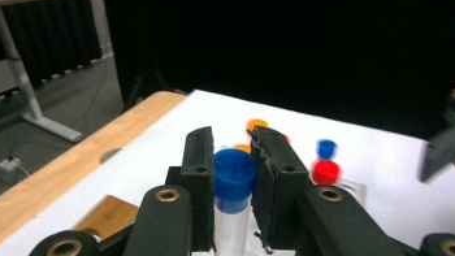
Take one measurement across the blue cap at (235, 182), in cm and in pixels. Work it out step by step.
Physical span ≈ 2.1 cm
Edge pixels: (234, 149), (236, 212)
Span in pixels = √((236 - 234)² + (212 - 149)²) = 63 px
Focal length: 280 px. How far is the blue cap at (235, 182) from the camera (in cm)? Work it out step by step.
Distance from the camera = focal length · physical span / span in pixels = 280 · 2.1 / 63 = 9.3 cm
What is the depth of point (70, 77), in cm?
221.3
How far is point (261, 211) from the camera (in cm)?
8.3
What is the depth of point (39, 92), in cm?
199.5
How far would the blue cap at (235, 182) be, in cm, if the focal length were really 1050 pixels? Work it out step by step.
Distance from the camera = focal length · physical span / span in pixels = 1050 · 2.1 / 63 = 35.0 cm
